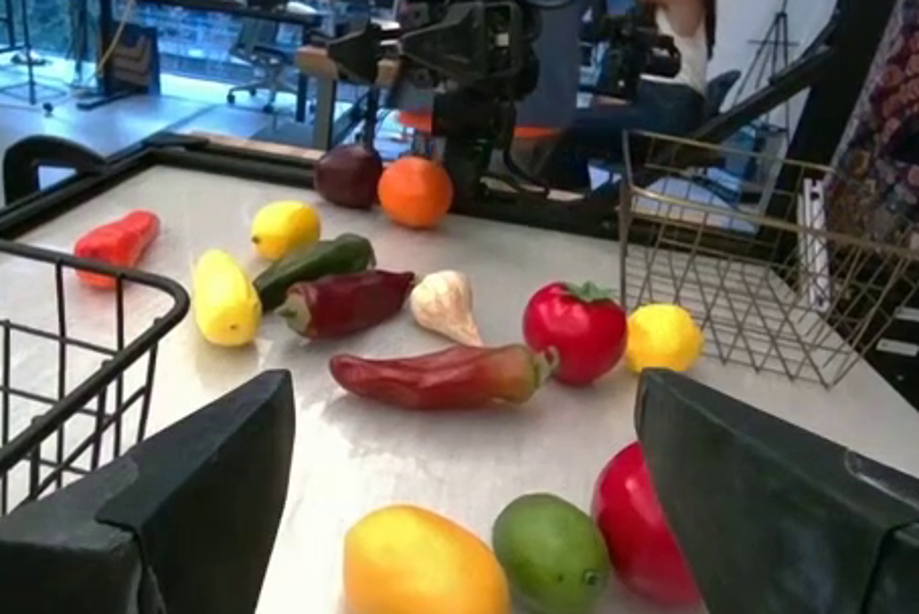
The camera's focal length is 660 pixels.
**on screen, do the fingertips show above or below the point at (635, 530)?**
In the photo, the fingertips are above the point at (635, 530).

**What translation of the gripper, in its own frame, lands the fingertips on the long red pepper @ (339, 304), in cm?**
The gripper should go 5.6 cm left, 10.8 cm down and 32.0 cm forward.

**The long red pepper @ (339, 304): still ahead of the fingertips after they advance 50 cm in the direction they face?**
No.

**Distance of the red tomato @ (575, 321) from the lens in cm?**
42.7 cm, roughly.

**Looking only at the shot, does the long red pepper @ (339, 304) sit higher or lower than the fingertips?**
The long red pepper @ (339, 304) is higher in the shot.

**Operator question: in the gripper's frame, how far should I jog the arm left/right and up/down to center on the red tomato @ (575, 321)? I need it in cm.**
The sideways and vertical offset from the gripper's axis to the red tomato @ (575, 321) is 10.0 cm right and 11.1 cm down.

